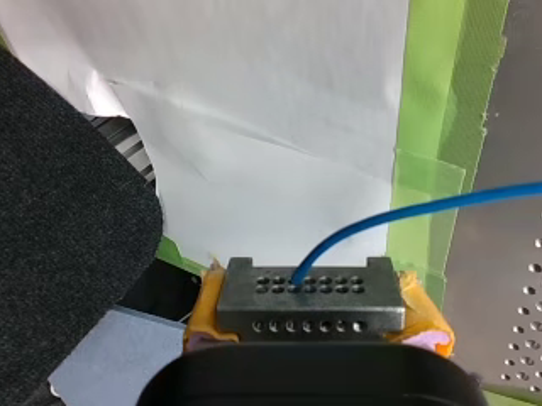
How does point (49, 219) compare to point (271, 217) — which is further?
point (49, 219)

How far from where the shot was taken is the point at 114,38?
0.388 m

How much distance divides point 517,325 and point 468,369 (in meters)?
0.079

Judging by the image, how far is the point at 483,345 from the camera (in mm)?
345

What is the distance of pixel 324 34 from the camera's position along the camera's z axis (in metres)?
0.261

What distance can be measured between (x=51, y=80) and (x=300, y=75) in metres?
0.279

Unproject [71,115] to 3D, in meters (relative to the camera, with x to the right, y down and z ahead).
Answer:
(-0.178, -0.078, 0.474)

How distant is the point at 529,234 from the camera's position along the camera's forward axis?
262 mm

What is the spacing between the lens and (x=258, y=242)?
0.432 metres

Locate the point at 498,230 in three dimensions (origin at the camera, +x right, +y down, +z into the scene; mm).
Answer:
(124, 15, 272)

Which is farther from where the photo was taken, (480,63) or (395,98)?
(395,98)

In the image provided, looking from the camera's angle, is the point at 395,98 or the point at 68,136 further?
the point at 68,136

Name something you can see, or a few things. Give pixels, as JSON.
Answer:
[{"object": "blue cable", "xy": [480, 197]}]

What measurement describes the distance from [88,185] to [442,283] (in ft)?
1.044

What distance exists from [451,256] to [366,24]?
5.86 inches

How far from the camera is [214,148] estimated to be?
39.5 cm

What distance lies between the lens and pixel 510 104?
22.2cm

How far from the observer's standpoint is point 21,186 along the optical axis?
436 mm
